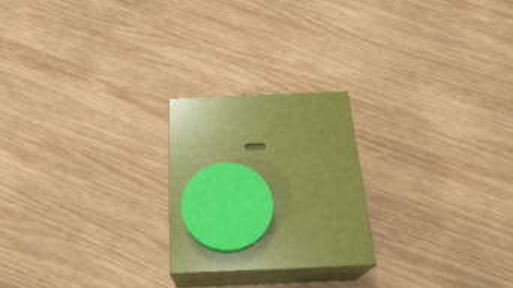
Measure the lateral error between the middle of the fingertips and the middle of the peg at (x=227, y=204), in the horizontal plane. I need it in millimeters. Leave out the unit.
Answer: 73
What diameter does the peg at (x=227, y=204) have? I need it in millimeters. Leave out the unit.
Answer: 50
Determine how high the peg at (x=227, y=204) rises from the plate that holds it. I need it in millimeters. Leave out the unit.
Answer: 9
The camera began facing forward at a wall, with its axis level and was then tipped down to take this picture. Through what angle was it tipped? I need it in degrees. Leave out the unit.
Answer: 64
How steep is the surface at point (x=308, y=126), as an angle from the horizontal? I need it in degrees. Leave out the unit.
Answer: 0
